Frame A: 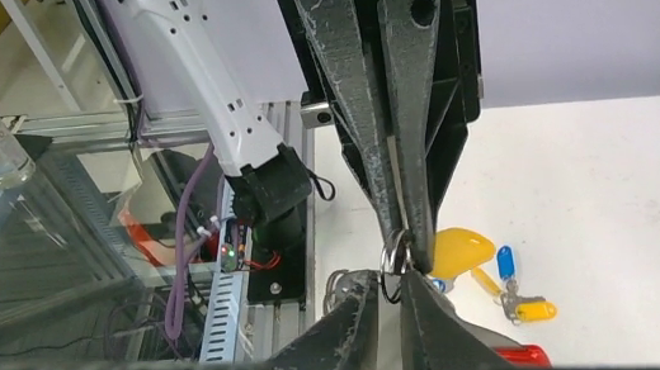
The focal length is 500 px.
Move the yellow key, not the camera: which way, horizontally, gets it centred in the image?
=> left
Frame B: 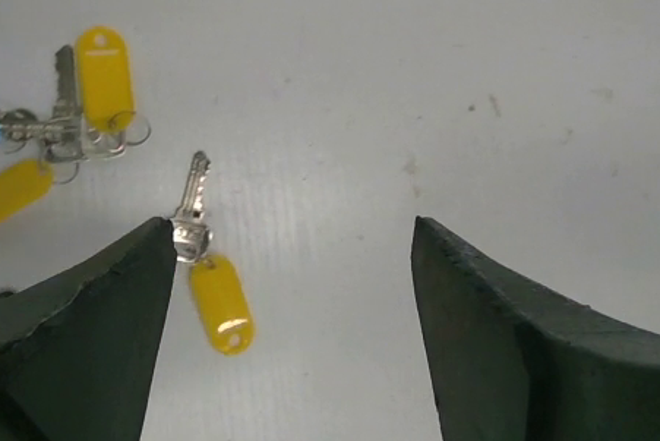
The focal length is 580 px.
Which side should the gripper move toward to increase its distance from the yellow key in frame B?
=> right
